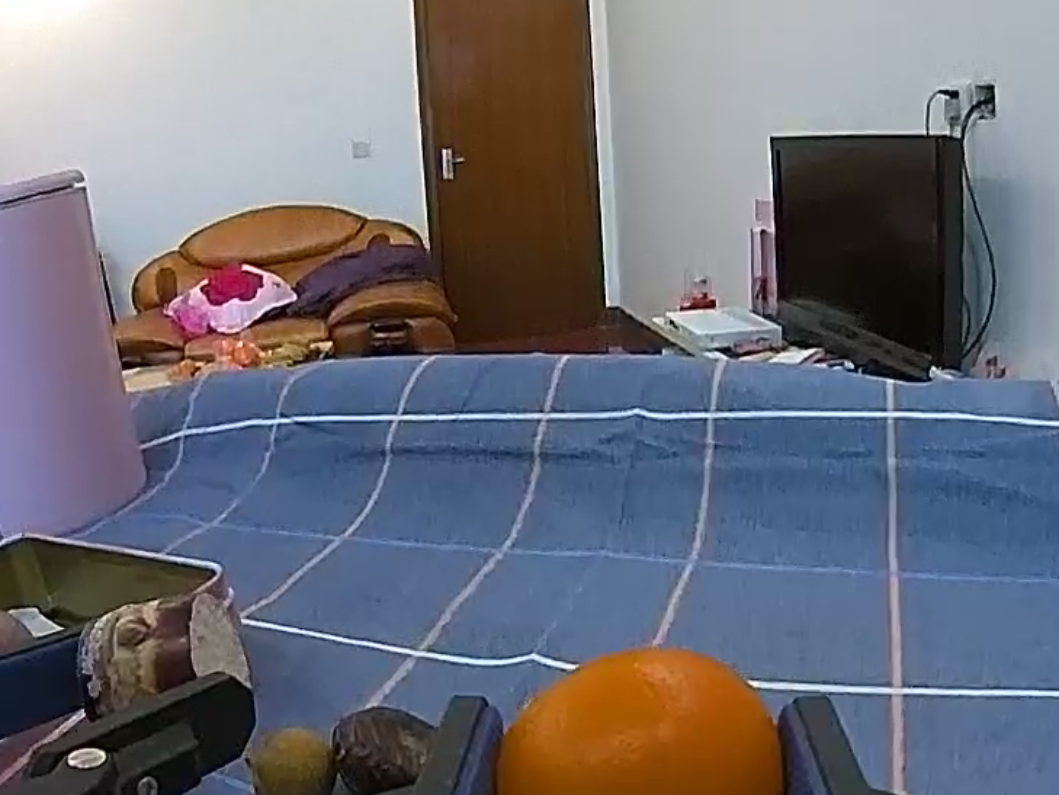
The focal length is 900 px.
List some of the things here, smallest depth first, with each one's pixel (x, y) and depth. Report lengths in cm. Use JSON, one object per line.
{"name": "black television", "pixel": [869, 227], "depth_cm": 174.2}
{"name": "pink floral pillow", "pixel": [233, 298], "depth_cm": 321.9}
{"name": "brown leather sofa", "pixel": [288, 241], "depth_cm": 361.0}

